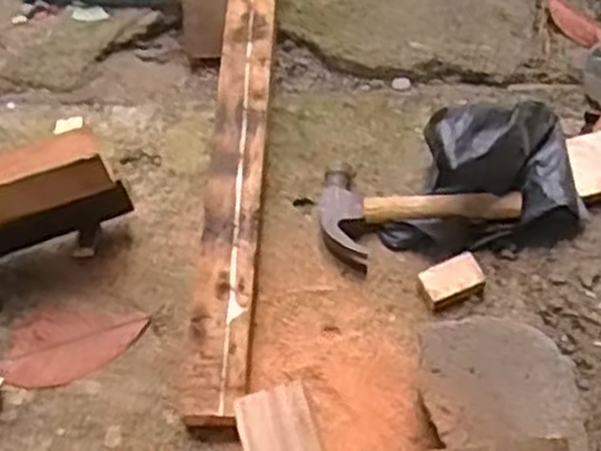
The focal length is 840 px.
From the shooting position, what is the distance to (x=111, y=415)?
0.826 m

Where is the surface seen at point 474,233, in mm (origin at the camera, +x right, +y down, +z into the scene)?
(186, 8, 892)

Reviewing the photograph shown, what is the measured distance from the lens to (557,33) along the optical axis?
1064 mm

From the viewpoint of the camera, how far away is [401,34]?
3.542ft

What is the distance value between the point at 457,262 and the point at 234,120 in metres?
0.292

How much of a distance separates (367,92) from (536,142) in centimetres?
24.5

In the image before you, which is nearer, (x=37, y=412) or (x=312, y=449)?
(x=312, y=449)

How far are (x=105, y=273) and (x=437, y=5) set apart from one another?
0.554m

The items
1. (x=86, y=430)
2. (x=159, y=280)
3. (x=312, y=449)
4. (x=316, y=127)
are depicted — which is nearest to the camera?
(x=312, y=449)

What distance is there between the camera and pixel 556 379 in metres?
0.738

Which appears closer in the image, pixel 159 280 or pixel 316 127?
pixel 159 280

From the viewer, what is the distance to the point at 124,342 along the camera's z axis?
862 millimetres

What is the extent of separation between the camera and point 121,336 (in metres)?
0.865

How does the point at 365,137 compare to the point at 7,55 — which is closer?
the point at 365,137

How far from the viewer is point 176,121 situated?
102.0 centimetres

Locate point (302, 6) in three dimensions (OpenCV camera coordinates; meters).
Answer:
(0.003, -0.290, 1.113)

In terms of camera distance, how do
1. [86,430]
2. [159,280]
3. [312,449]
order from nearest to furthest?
1. [312,449]
2. [86,430]
3. [159,280]

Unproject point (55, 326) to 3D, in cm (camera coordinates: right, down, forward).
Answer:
(-25.3, 10.4, 87.9)

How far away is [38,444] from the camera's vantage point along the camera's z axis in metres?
0.815

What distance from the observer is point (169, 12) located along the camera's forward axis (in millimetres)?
1132

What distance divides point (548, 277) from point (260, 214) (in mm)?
314

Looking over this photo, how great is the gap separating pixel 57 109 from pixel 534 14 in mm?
616

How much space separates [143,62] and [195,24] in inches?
3.92
